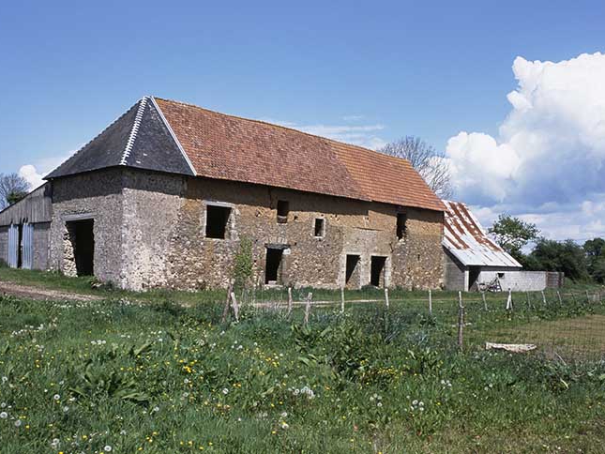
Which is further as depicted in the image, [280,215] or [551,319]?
[280,215]

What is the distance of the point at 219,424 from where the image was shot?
612cm

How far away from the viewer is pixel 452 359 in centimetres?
926

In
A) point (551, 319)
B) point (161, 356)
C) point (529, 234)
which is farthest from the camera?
point (529, 234)

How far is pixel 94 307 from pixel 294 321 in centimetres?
495

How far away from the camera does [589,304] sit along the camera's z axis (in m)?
25.0

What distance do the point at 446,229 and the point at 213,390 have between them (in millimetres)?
30898

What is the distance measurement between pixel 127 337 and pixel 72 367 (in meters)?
2.65

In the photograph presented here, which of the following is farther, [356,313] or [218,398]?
[356,313]

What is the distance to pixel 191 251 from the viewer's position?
2271 centimetres

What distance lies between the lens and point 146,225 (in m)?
21.6

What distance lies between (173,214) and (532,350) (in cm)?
1359

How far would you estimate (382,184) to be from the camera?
3124 centimetres

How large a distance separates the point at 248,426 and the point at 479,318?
43.1ft

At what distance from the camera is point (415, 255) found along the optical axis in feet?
106

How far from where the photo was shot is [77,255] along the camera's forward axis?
2422cm

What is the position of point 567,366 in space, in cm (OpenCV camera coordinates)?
(369, 194, 897)

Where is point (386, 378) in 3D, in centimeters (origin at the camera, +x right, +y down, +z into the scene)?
(108, 194, 828)

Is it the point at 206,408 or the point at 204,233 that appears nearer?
the point at 206,408

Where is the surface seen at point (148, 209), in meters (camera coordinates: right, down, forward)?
(-5.16, -0.58, 21.63)

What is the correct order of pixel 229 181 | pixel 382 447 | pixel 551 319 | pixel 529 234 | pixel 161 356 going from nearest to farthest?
pixel 382 447
pixel 161 356
pixel 551 319
pixel 229 181
pixel 529 234

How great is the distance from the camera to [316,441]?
19.6 ft

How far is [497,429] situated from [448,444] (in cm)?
82
